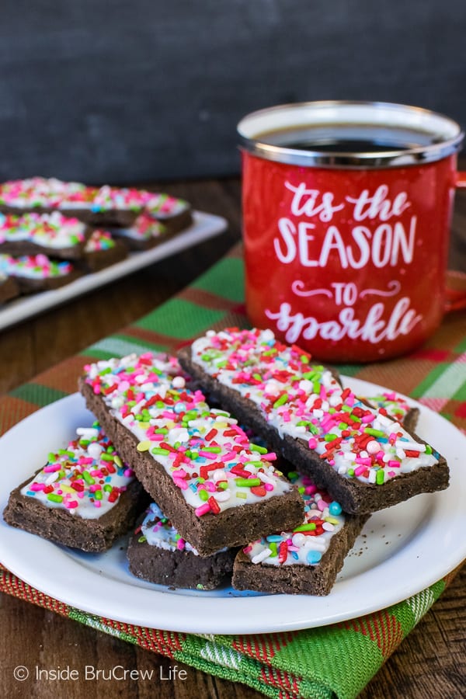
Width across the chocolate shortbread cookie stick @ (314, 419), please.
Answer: about 3cm
